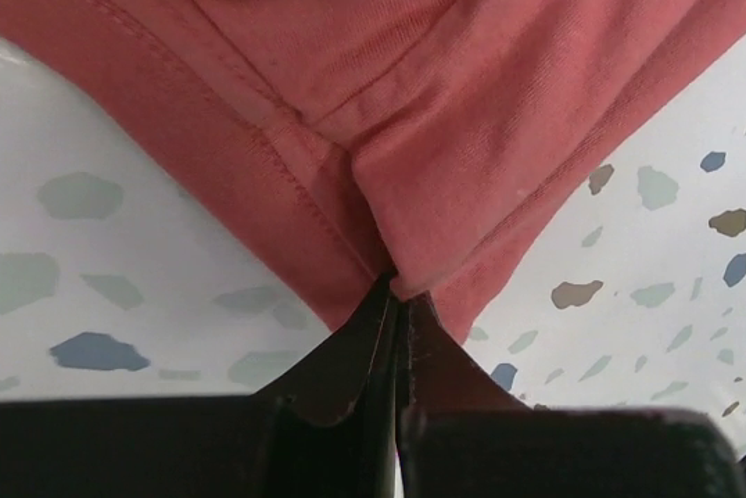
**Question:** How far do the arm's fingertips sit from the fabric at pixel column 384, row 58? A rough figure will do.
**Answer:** 0.06m

